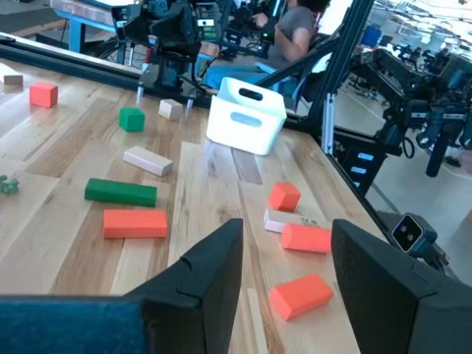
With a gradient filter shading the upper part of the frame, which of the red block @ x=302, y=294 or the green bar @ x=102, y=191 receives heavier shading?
the green bar
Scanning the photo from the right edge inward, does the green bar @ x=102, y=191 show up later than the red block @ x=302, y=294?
yes
